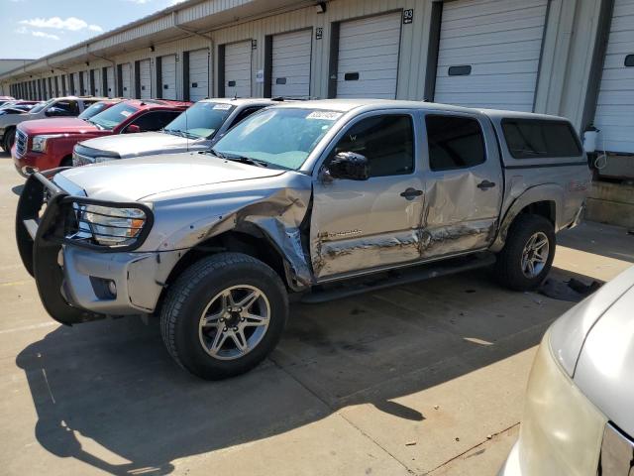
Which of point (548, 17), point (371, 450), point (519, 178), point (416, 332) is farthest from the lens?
point (548, 17)

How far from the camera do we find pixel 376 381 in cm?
355

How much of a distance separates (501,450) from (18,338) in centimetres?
352

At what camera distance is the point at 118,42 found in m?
25.1

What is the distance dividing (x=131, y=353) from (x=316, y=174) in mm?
1899

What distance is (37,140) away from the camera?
9109 millimetres

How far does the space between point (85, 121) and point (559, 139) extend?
29.2 feet

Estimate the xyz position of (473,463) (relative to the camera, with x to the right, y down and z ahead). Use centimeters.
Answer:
(83, 120, 277)

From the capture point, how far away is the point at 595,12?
8.90m

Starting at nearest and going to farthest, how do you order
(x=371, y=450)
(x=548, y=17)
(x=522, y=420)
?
(x=522, y=420) < (x=371, y=450) < (x=548, y=17)

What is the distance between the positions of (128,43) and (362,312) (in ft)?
78.7

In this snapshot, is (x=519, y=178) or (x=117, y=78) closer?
(x=519, y=178)

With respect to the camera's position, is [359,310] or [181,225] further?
[359,310]

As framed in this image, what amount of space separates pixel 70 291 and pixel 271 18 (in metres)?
15.1

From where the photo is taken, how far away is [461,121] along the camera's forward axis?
4.85 metres

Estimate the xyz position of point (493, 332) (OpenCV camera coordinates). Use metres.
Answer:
(1.52, 0.81, 4.46)

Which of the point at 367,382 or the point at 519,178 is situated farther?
the point at 519,178

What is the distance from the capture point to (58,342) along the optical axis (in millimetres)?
3961

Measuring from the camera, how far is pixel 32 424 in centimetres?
293

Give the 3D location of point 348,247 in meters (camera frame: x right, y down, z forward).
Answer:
(0.24, 0.07, 3.97)

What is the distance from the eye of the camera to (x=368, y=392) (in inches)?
134

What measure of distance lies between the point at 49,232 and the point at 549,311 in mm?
4368

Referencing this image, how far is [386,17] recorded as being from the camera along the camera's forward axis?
12820 millimetres
